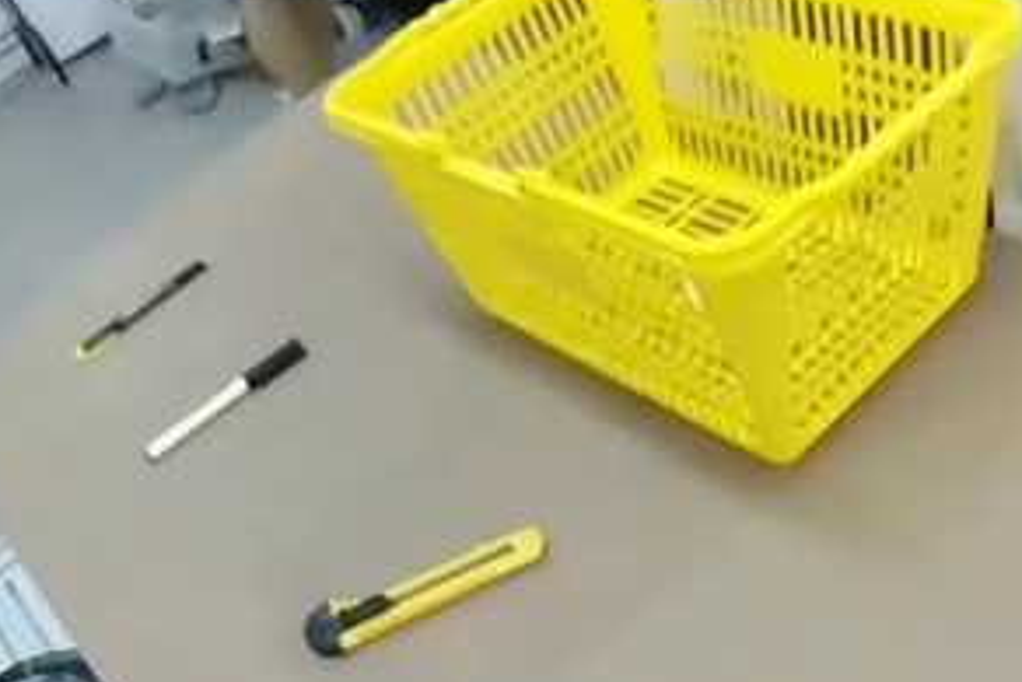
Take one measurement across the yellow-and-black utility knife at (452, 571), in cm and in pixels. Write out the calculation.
Real size ~ 14.3 cm
Edges: (308, 642), (537, 530)
Size in pixels = sqrt((537 - 308)**2 + (642 - 530)**2) = 255 px
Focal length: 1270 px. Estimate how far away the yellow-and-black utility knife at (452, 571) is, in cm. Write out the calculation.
Distance from the camera = focal length * real size / size in pixels = 1270 * 14.3 / 255 = 71.2 cm
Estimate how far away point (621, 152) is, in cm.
88.0
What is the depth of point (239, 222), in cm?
104.6
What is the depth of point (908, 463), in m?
0.673
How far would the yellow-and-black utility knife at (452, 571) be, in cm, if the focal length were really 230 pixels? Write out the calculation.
Distance from the camera = focal length * real size / size in pixels = 230 * 14.3 / 255 = 12.9 cm
